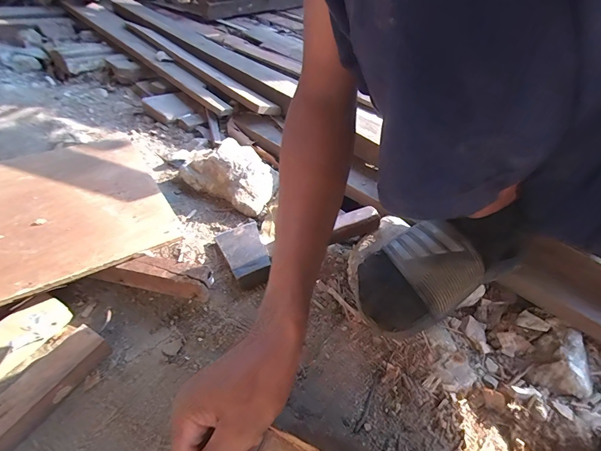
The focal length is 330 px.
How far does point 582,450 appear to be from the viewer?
1.128 feet

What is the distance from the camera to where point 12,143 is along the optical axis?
69.4cm

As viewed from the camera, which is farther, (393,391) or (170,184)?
(170,184)

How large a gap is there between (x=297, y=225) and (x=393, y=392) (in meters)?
0.247

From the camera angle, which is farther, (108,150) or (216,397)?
(108,150)

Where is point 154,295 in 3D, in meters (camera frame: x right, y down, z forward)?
(-0.194, 0.093, 0.443)

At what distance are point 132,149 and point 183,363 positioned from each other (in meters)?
0.463

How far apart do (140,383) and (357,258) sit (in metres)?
0.314

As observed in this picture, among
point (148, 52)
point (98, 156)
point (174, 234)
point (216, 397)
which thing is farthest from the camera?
point (148, 52)

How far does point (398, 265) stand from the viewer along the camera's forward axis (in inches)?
14.99

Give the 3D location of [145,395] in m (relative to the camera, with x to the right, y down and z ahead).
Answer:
(-0.170, 0.185, 0.363)

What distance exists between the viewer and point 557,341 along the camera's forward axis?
418mm

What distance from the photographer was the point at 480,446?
354mm

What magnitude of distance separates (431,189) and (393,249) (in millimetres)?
158

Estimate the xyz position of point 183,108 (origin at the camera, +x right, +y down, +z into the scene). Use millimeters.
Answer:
(-262, -263, 747)

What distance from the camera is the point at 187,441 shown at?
21.3 cm

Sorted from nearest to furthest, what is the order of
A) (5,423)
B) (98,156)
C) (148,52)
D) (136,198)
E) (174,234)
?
(5,423)
(174,234)
(136,198)
(98,156)
(148,52)

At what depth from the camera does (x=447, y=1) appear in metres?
0.196

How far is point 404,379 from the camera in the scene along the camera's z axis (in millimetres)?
397

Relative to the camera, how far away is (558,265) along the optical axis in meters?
0.435

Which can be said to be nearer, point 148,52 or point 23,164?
point 23,164

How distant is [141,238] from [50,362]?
170 mm

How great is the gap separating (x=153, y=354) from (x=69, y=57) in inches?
35.55
